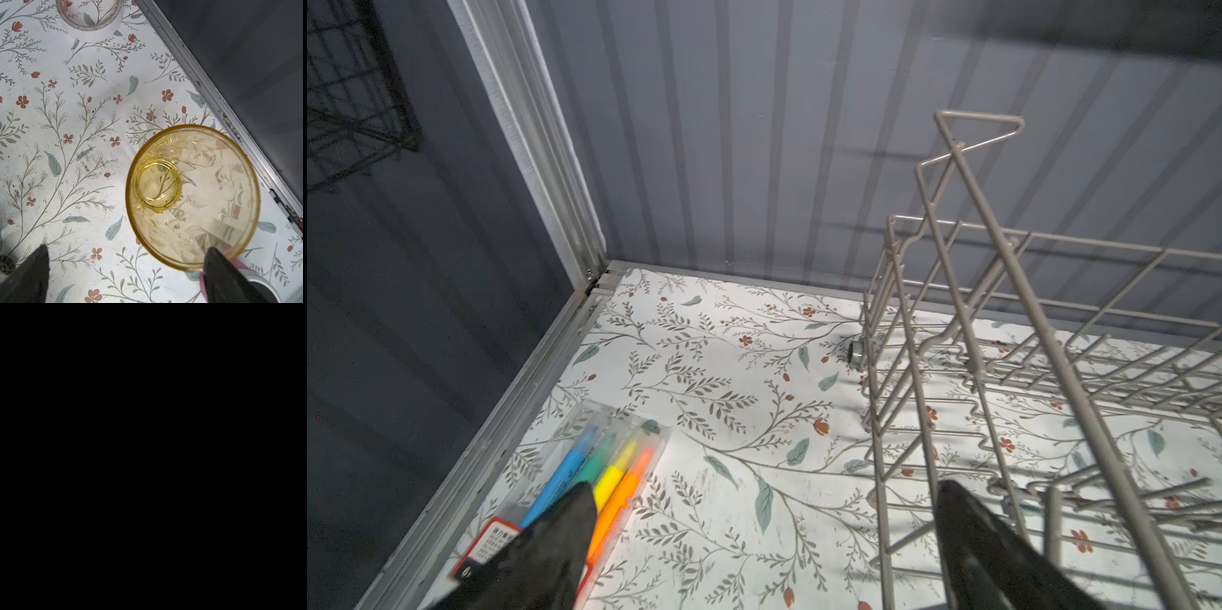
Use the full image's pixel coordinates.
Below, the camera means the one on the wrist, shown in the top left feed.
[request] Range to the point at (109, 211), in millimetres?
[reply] 253
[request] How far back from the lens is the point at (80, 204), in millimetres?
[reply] 249
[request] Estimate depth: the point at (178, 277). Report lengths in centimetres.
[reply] 25.8
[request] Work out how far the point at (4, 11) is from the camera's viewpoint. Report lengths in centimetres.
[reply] 25.7
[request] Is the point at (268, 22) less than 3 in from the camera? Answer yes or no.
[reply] No.
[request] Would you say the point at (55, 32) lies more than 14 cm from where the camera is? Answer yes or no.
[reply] Yes.
